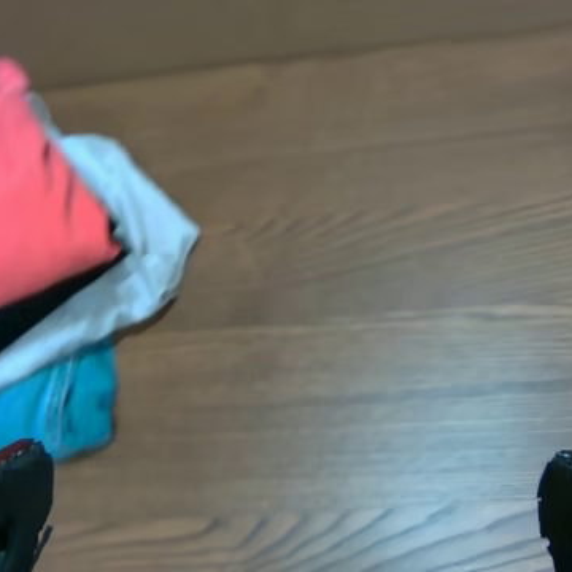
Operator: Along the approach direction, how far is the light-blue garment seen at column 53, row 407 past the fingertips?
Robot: 26.6 cm
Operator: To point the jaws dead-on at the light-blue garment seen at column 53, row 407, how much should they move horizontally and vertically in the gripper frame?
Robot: 20.4 cm left, 20.3 cm down
